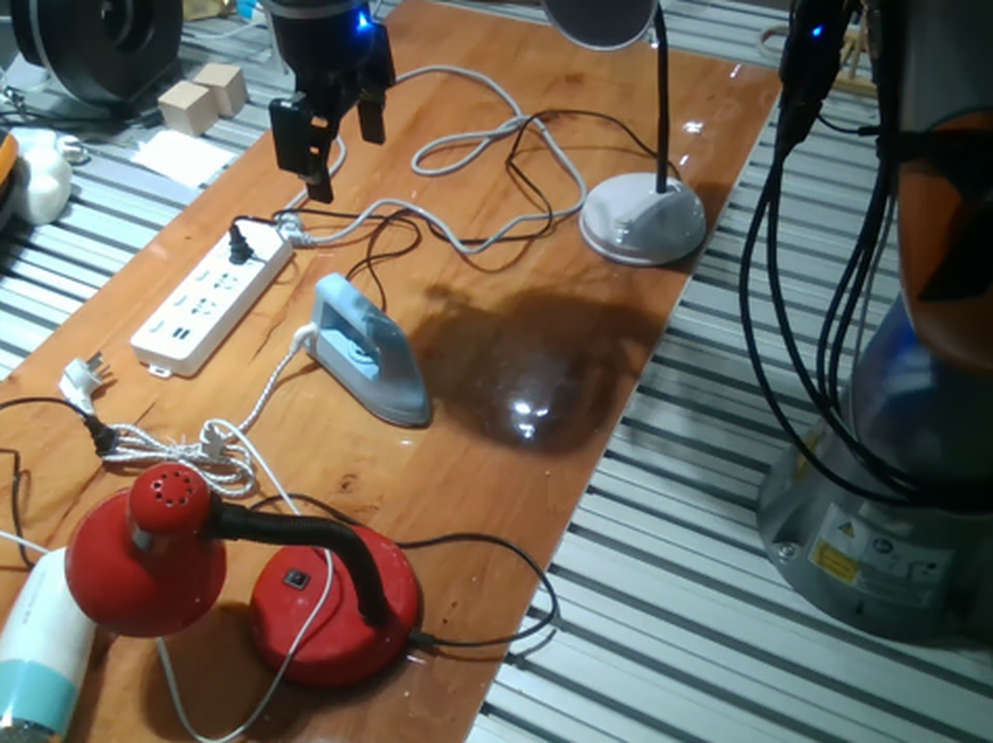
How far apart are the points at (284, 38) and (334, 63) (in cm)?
4.1
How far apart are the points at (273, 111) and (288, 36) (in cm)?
5.6
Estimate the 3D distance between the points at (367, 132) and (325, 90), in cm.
11.1
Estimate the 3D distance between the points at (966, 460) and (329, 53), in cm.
53.8
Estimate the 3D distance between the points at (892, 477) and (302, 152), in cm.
49.7
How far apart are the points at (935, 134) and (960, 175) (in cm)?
2.5
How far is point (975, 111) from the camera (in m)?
0.47
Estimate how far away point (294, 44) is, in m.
0.72
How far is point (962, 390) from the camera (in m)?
0.54
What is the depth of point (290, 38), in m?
0.71
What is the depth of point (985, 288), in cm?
49.2
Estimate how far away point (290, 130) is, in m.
0.74
